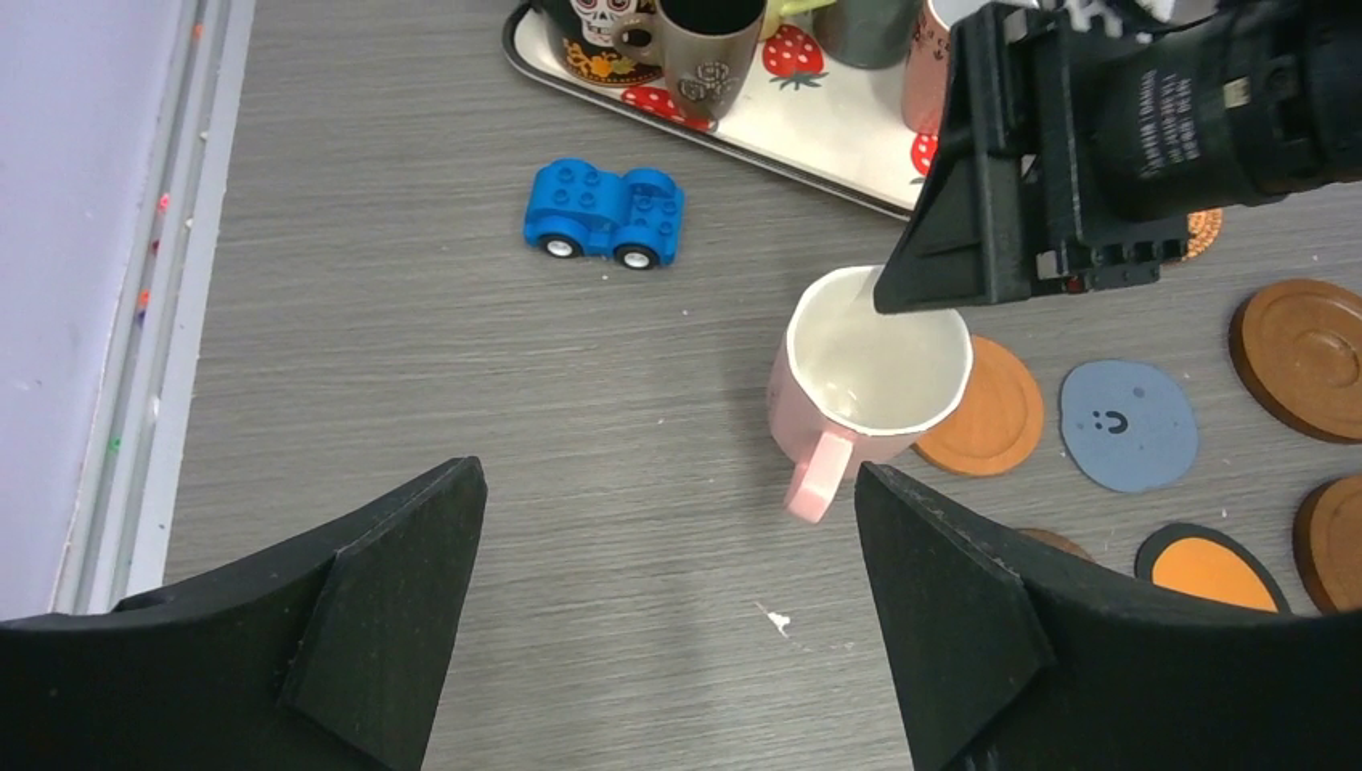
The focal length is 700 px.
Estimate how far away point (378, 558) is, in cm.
9.7
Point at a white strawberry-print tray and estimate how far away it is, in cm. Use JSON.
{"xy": [815, 127], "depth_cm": 48.8}
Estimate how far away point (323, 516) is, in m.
0.376
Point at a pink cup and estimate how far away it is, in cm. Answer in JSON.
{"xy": [872, 370], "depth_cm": 34.4}
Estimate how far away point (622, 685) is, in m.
0.351
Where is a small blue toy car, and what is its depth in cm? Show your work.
Pixel: (603, 216)
Edge pixels: (529, 202), (680, 224)
Size in pixels = sqrt((680 - 529)^2 + (224 - 202)^2) = 153 px
Actual size ≈ 9.2 cm
Depth = focal length * actual size / size in pixels = 700 * 9.2 / 153 = 42.1 cm
